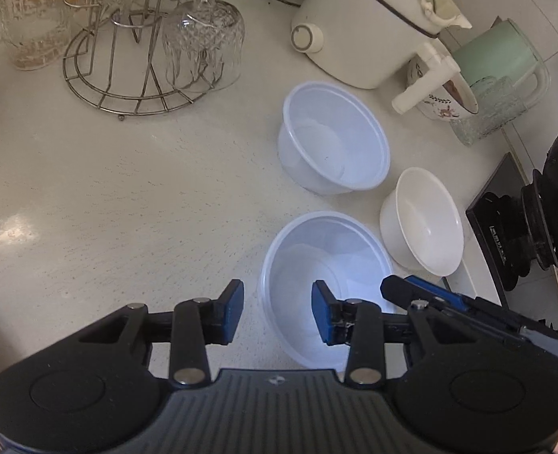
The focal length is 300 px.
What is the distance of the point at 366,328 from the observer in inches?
3.32

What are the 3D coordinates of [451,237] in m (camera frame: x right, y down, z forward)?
(0.204, 0.013, 0.312)

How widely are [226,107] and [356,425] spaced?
0.282 meters

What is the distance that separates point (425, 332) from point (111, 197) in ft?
0.721

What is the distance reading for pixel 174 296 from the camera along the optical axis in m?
0.205

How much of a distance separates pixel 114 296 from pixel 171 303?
4.2 cm

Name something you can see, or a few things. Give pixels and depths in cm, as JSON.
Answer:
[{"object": "stove", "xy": [534, 222], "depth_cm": 44.5}, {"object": "counter", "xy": [119, 189], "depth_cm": 20.8}]

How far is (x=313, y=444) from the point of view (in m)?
0.042

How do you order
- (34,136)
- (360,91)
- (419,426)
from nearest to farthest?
(419,426)
(34,136)
(360,91)

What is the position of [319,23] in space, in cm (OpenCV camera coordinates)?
(5.0, -24.9, 30.4)

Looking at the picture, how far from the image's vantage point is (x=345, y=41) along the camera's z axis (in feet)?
1.001

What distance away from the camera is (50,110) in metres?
0.194

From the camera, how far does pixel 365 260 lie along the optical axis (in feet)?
0.753

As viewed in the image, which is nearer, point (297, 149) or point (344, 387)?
point (344, 387)

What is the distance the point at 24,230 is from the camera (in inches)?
6.45

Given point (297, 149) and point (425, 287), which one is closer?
point (425, 287)

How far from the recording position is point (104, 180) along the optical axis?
0.204m

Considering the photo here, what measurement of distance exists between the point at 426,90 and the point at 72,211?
0.410 m
